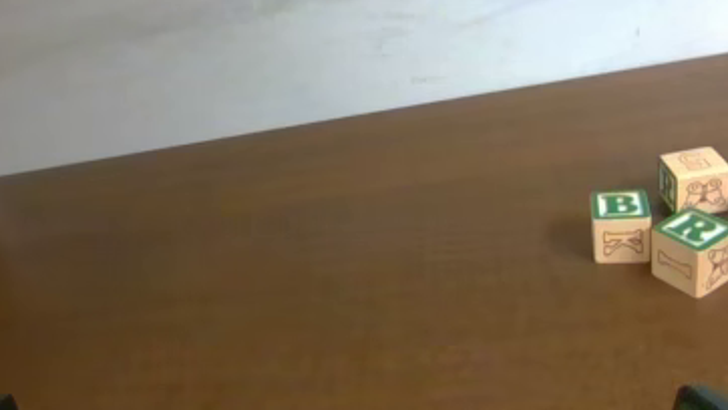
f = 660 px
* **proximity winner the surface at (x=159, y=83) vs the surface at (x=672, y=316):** The surface at (x=672, y=316).
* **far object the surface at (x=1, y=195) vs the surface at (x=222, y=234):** The surface at (x=1, y=195).
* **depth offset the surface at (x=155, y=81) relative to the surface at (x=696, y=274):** 302 mm.
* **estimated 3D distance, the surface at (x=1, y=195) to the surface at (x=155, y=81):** 208 mm.
